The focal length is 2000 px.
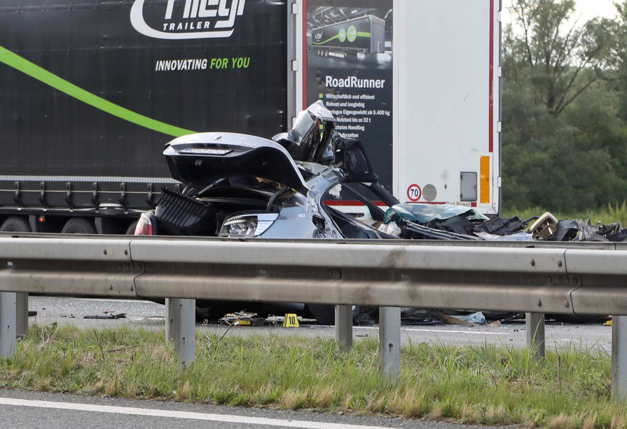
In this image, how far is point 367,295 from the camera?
34.0ft

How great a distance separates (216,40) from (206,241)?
16106 millimetres

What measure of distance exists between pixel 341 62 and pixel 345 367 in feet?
47.3

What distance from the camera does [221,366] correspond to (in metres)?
11.4

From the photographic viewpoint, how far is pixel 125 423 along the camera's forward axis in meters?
9.39

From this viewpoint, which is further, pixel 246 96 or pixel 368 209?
pixel 246 96

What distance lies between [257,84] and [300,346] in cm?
1363

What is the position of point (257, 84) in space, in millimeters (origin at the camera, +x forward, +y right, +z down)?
(26437, -740, -1723)

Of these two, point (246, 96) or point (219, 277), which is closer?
point (219, 277)

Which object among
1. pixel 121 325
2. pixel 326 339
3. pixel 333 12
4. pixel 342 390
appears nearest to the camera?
pixel 342 390

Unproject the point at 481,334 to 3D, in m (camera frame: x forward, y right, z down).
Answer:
(16.81, 1.41, 1.01)

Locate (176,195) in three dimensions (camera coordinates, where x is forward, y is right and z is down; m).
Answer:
(17.33, -1.18, -0.17)

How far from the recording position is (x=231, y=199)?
57.6 ft

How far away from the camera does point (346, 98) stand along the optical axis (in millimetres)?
25422

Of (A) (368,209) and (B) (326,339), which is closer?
(B) (326,339)

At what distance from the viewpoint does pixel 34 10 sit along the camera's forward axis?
30.5m

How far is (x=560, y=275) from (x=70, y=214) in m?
20.6

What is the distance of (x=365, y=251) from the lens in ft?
34.4

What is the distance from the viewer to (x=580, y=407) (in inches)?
373

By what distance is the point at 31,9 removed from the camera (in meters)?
30.5

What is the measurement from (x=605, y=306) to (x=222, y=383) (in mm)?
2301

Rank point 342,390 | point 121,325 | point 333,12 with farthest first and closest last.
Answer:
point 333,12, point 121,325, point 342,390

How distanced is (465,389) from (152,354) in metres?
2.39
